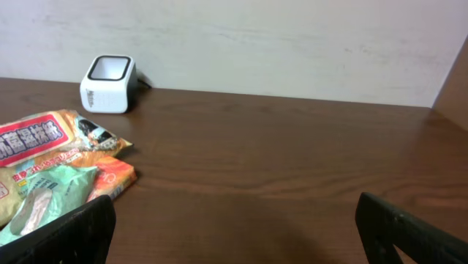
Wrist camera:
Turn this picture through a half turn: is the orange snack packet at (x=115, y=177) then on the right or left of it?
Right
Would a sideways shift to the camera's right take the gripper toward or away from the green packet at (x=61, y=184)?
Away from
